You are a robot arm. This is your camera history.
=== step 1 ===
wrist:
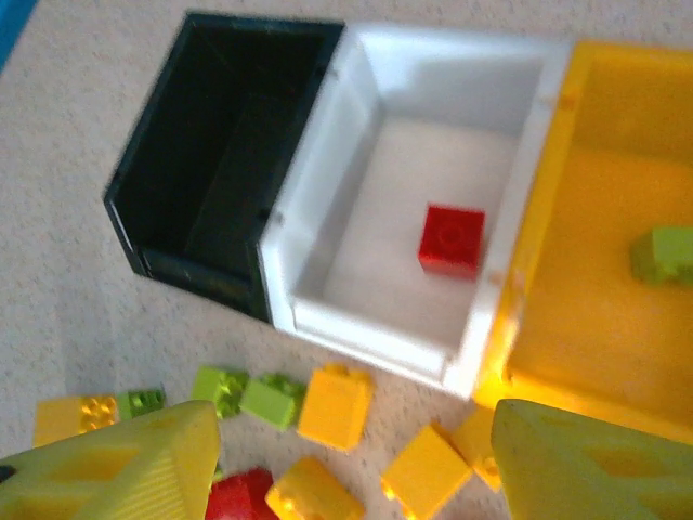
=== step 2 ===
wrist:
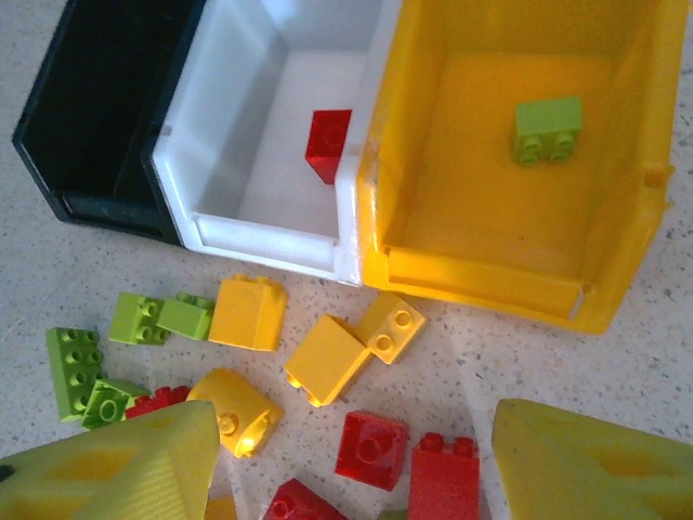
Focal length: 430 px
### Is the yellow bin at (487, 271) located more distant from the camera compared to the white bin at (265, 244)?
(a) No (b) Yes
a

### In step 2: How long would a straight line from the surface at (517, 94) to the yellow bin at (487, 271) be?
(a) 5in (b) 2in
a

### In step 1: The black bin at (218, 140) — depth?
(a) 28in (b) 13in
b

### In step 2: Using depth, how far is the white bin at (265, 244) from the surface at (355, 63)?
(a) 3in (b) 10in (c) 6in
c

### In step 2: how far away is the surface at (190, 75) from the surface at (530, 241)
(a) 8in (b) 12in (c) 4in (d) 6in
a

